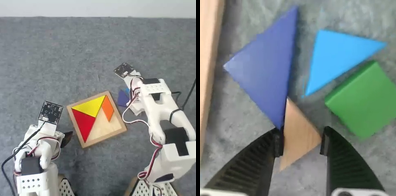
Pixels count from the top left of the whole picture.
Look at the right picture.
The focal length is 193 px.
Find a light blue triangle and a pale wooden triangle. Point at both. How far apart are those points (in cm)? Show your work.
Light blue triangle: at (335, 52), depth ≈ 9.9 cm
Pale wooden triangle: at (298, 134), depth ≈ 11.5 cm
Offset in the image plane ≈ 4.8 cm
Depth offset = 11.5 − 9.9 = 1.6 cm
Straight-line distance = √(offset in the image plane² + depth offset²) = √(4.8² + 1.6²) = 5.1 cm
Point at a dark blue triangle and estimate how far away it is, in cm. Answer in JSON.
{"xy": [265, 81], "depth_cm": 10.1}
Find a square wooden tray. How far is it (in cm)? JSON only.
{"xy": [204, 85], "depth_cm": 9.9}
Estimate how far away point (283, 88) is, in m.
0.104
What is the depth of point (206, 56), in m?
0.094
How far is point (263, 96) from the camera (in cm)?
10.4
